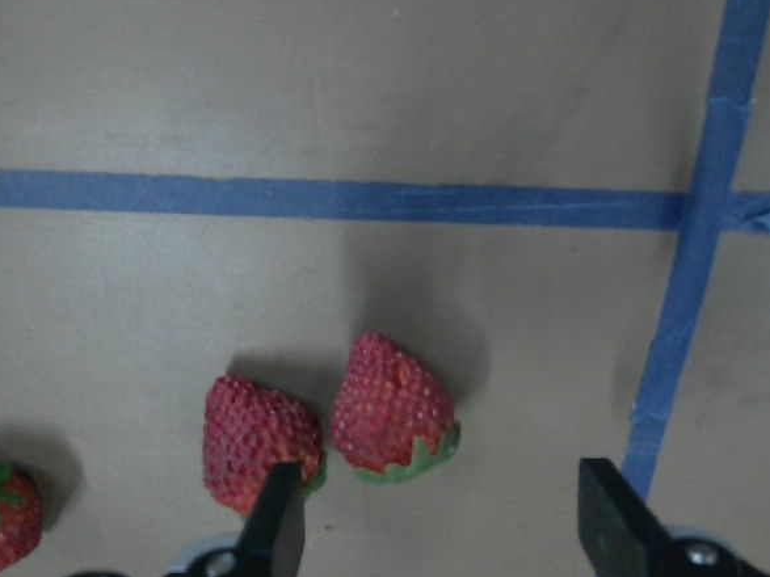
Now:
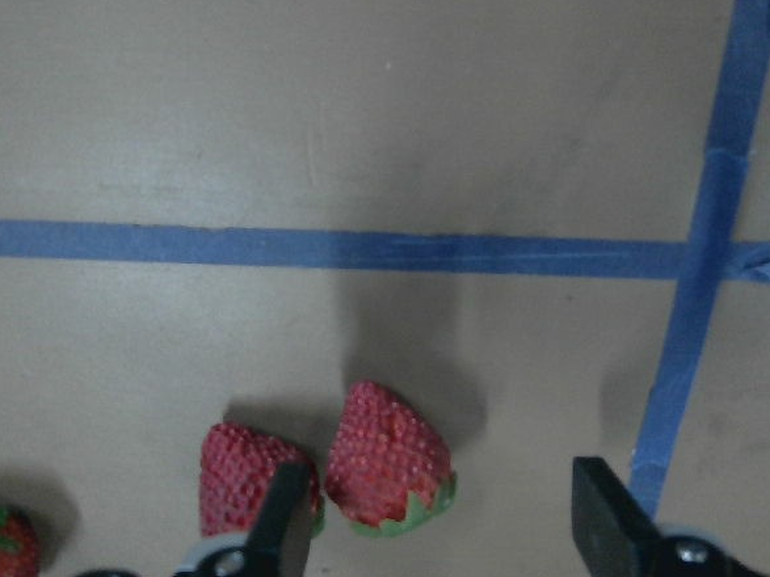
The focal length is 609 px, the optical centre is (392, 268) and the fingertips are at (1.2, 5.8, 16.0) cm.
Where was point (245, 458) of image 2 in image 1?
[249, 410]
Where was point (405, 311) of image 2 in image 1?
[411, 262]
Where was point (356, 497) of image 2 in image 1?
[361, 443]
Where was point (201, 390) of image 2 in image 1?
[206, 343]
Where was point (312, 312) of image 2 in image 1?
[318, 264]
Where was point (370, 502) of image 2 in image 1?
[376, 448]
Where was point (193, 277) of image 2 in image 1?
[200, 228]
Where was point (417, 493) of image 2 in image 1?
[422, 438]
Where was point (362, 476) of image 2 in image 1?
[368, 422]
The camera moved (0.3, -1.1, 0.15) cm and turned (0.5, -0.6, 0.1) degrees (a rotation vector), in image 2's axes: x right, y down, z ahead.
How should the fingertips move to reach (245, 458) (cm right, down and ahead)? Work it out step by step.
Match in image 1: (249, 410)
Lens distortion: small
Without the rotation = (249, 410) rotated by (-0.5, 0.6, -0.1) degrees = (256, 416)
Parallax in y = 416 - 458 = -42 px
Pixels from centre = 416 - 268 = 148 px
Depth = (focal length * move down - pixels from centre * move ahead) / parallax = (609 * (-1.1) - 148 * 0.15) / (-42) = (-669.9 - 22.2) / (-42) = -692.1 / (-42) = 16.5 cm
Right of the camera = (x - centre x) * depth / focal length = (245 - 392) * 16.5 / 609 = -4.0 cm
Down from the camera = (y - centre y) * depth / focal length = (458 - 268) * 16.5 / 609 = 5.1 cm
From the fingertips = (right, down, depth) - fingertips = (-4.0, 5.1, 16.5) - (1.2, 5.8, 16.0) = (-5.2, -0.7, 0.5) cm
Between the fingers? no
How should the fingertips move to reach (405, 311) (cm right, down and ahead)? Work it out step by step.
Match in image 1: (411, 262)
Lens distortion: small
Without the rotation = (411, 262) rotated by (-0.5, 0.6, -0.1) degrees = (417, 267)
Parallax in y = 267 - 311 = -44 px
Pixels from centre = 267 - 268 = -1 px
Depth = (focal length * move down - pixels from centre * move ahead) / parallax = (609 * (-1.1) - (-1) * 0.15) / (-44) = (-669.9 - (-0.15)) / (-44) = -669.75 / (-44) = 15.2 cm
Right of the camera = (x - centre x) * depth / focal length = (405 - 392) * 15.2 / 609 = 0.3 cm
Down from the camera = (y - centre y) * depth / focal length = (311 - 268) * 15.2 / 609 = 1.1 cm
From the fingertips = (right, down, depth) - fingertips = (0.3, 1.1, 15.2) - (1.2, 5.8, 16.0) = (-0.9, -4.7, -0.8) cm
Between the fingers? no
